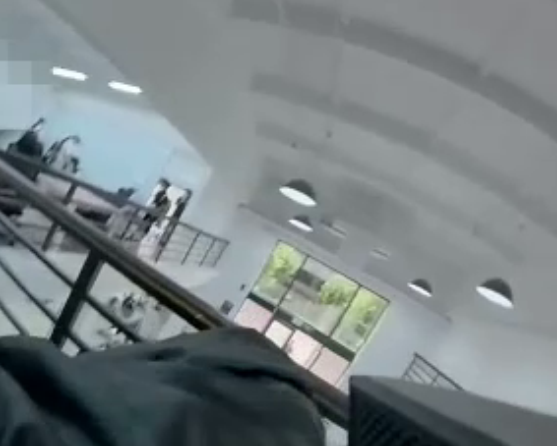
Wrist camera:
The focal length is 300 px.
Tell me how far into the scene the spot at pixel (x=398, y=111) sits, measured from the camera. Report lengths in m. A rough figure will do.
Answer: 3.9 m
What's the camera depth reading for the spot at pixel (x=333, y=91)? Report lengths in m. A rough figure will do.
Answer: 4.0 m
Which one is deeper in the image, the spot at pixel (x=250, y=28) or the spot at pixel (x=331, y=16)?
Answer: The spot at pixel (x=250, y=28)
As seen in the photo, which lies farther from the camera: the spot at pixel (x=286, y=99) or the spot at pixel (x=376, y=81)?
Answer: The spot at pixel (x=286, y=99)
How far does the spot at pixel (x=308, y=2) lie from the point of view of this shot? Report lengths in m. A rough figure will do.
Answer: 2.8 m
